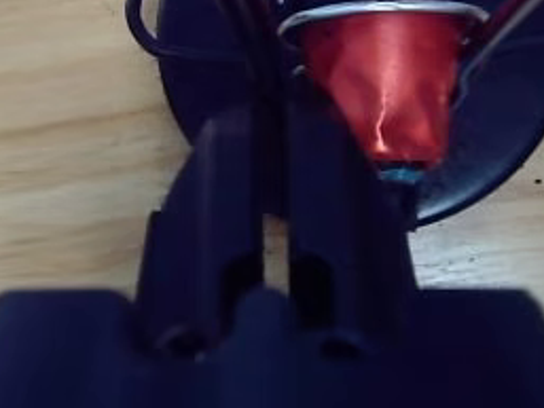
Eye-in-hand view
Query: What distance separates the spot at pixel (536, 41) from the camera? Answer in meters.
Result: 0.146
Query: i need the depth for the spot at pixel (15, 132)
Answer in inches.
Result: 7.1
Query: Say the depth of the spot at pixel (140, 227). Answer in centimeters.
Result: 17.7
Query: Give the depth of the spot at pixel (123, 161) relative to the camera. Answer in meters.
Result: 0.178
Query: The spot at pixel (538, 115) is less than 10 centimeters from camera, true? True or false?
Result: False.
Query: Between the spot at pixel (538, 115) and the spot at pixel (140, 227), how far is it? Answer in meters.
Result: 0.111
